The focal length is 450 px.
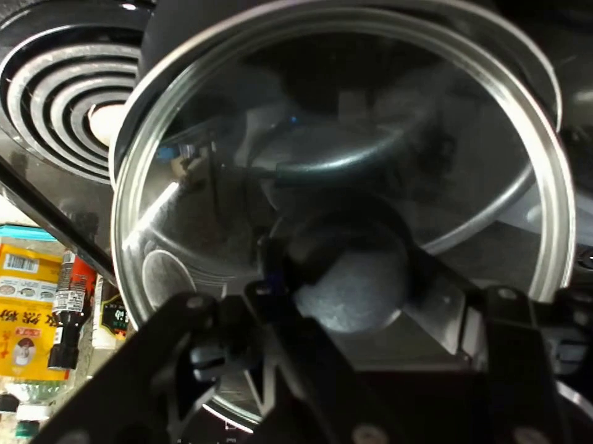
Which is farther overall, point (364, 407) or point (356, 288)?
point (356, 288)

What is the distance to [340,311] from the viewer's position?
141mm

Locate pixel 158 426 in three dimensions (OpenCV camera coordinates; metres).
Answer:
(-0.025, 0.037, 0.079)

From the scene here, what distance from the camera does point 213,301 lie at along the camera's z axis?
11.8cm

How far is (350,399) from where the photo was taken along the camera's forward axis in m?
0.077

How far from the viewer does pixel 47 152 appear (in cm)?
31.4

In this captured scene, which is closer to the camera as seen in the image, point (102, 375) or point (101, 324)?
point (102, 375)

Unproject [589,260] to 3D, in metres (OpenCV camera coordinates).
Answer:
(0.329, 0.044, 0.540)

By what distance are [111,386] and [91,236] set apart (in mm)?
428

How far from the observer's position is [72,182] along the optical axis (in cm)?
37.3

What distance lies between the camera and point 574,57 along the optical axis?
28.6cm

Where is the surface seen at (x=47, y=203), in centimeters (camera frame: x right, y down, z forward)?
(-23.0, -1.8, 40.2)

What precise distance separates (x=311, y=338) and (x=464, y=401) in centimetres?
3.1

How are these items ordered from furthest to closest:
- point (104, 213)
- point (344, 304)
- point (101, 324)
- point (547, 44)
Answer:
point (101, 324)
point (104, 213)
point (547, 44)
point (344, 304)

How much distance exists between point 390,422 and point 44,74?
0.875 feet

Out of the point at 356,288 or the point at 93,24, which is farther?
the point at 93,24

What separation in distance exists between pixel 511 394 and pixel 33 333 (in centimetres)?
63.5

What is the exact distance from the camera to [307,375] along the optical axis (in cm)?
8.5

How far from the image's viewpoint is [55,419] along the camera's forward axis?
7.7 cm

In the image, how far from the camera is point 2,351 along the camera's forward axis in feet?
1.790

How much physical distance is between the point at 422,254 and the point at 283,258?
4.7 centimetres

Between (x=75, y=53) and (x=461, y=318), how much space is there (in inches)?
9.33

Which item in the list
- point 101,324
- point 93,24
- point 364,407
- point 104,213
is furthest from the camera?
point 101,324
